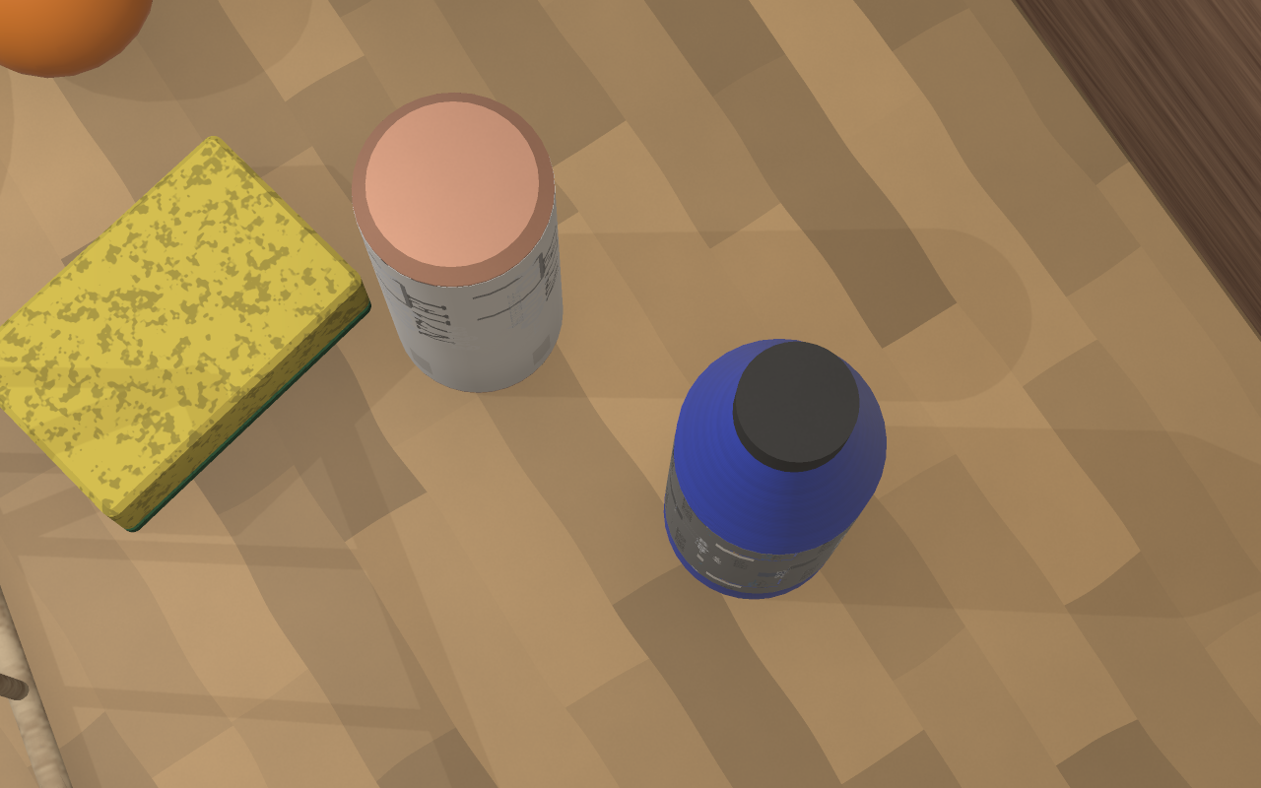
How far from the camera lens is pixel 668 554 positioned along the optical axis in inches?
26.67

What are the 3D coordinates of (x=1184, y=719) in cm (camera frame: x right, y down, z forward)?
(17.1, 10.0, 66.8)

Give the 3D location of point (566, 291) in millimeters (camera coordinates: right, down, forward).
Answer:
(-20, -33, 695)

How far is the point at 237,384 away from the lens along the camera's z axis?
0.654 m

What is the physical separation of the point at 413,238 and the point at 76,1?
0.169m

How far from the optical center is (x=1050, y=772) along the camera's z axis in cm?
66.4

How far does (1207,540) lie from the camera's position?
0.681 meters

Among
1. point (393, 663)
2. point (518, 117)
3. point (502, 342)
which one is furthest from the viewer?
point (393, 663)

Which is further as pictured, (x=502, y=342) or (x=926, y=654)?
(x=926, y=654)

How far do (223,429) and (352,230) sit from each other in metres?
0.080

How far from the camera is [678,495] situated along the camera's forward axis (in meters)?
0.598

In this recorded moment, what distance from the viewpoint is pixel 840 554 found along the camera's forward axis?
67.8cm

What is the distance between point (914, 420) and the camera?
2.256 ft

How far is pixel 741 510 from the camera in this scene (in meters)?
0.558

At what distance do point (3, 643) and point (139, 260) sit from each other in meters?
0.123

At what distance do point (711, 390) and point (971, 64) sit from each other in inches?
8.19

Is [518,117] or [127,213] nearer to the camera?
[518,117]
